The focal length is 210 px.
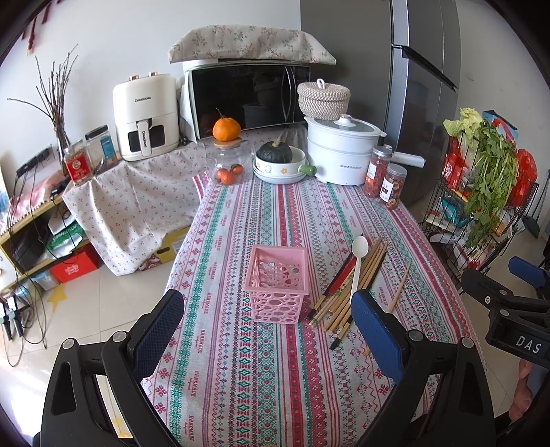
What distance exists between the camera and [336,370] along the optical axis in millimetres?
242

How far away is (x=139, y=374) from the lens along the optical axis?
0.054 metres

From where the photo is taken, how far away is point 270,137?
0.794 meters

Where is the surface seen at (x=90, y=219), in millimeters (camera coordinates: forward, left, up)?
(567, 652, 48)

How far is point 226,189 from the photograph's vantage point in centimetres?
60.9

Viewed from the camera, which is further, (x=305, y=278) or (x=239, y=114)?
(x=239, y=114)

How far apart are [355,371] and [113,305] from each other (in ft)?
2.789

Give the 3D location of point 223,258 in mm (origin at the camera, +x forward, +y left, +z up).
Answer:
(418, 91, -53)

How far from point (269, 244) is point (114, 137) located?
26.71 inches

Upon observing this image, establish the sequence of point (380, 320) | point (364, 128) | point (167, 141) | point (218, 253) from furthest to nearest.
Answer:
point (167, 141)
point (364, 128)
point (218, 253)
point (380, 320)

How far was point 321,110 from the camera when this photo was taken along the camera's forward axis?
0.552m

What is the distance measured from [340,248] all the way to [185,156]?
60.0 centimetres

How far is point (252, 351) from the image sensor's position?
27.5 centimetres

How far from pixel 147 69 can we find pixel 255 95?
0.503 meters

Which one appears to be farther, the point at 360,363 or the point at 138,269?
the point at 138,269

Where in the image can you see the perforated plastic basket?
(277,283)

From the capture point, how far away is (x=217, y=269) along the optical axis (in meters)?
0.396

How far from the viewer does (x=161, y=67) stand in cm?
59.1
